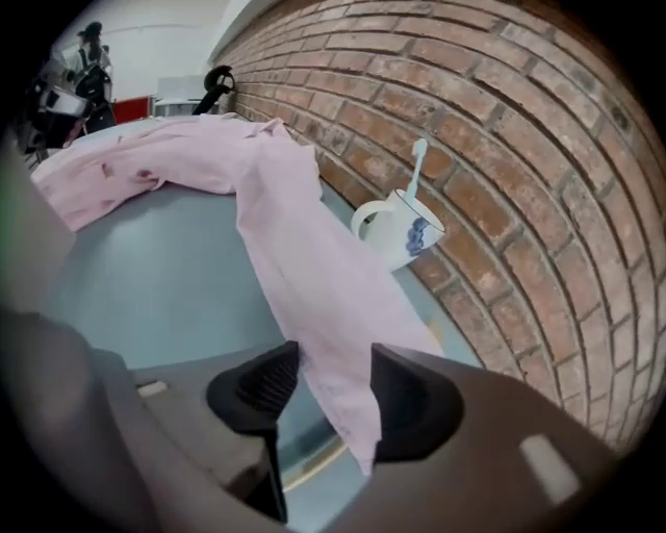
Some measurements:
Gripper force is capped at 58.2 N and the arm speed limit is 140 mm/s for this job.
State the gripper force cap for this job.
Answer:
58.2 N
Can you measure the surface at (405, 189) to the mug at pixel (401, 229)? Round it.
Answer:
12 cm
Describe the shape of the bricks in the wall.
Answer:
Rectangular blocks
The white spoon at pixel (419, 154) — depth? Round it.
Answer:
17 cm
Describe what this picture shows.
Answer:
A gripper with black fingertips is at the sleeve-like end of a pink cloth on a grey-blue table, with a white mug holding a pale utensil beside a brick wall.
Please tell me the depth of the mug at pixel (401, 229) as seen from the camera. Round it.
Answer:
16 cm
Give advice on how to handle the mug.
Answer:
Grip it gently by the handle and keep it upright so the utensil inside doesn't fall out.
